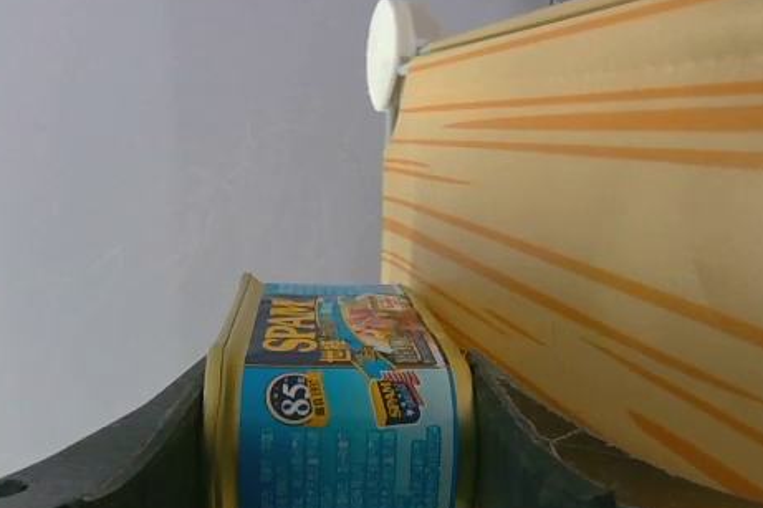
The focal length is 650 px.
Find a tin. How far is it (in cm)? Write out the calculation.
Position in the image: (341, 427)
Edges: (204, 441), (475, 441)
Size in the image = 475 − 204 = 271 px
Physical size ≈ 4.9 cm
Depth = focal length × physical size ÷ size in the image = 650 × 4.9 ÷ 271 = 11.8 cm
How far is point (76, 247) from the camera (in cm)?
67.0
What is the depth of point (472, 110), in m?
0.152
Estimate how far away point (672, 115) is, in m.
0.088
